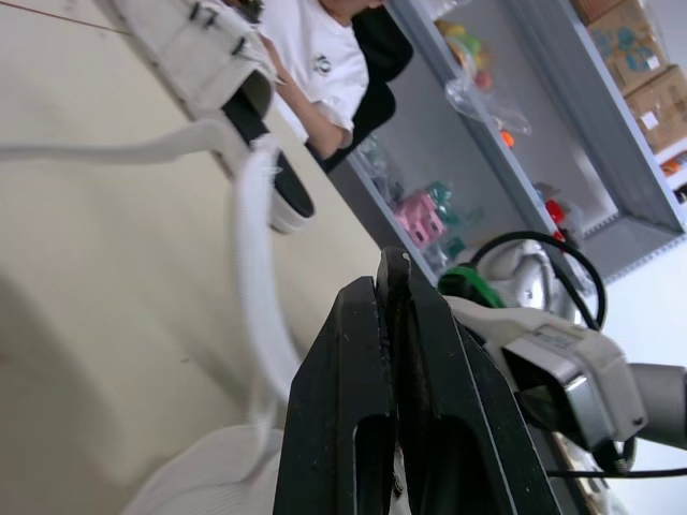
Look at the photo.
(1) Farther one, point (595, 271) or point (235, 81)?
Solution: Point (235, 81)
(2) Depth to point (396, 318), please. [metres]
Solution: 0.082 m
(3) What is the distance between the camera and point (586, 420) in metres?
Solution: 0.156 m
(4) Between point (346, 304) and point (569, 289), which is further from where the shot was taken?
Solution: Point (569, 289)
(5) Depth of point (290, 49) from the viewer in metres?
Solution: 1.004 m
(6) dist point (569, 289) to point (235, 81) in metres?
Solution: 0.272 m
